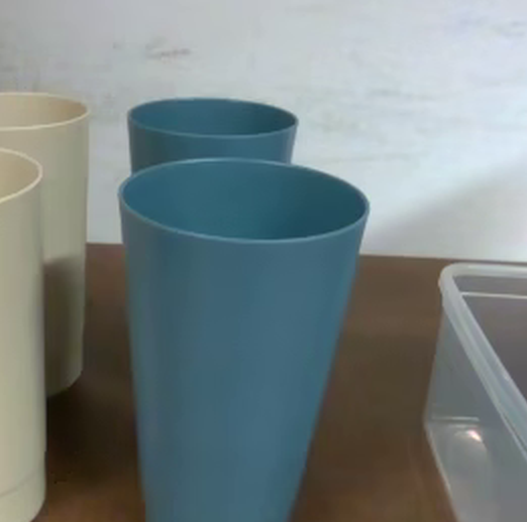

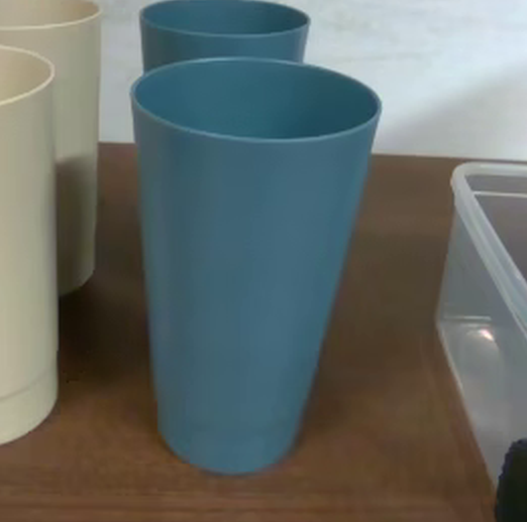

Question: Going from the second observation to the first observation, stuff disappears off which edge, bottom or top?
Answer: bottom

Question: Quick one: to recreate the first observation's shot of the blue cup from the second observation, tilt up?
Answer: yes

